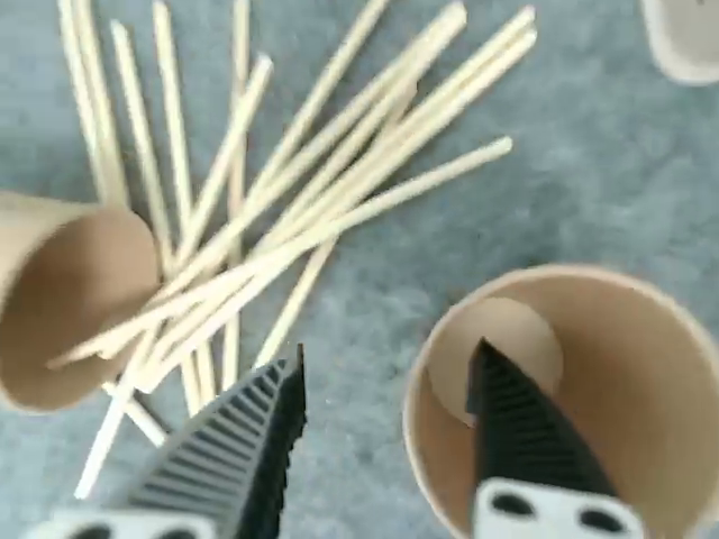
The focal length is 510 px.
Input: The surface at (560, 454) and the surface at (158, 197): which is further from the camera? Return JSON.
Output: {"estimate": "surface at (158, 197)"}
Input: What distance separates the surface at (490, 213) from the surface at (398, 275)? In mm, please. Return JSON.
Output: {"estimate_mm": 39}
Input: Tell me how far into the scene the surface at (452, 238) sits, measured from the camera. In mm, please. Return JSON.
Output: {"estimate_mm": 181}
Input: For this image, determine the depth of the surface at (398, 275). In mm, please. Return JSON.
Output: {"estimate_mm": 186}
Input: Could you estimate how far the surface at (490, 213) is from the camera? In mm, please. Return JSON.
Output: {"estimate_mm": 180}
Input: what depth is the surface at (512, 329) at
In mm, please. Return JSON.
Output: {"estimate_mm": 188}
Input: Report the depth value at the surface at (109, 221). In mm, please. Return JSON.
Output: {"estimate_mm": 185}
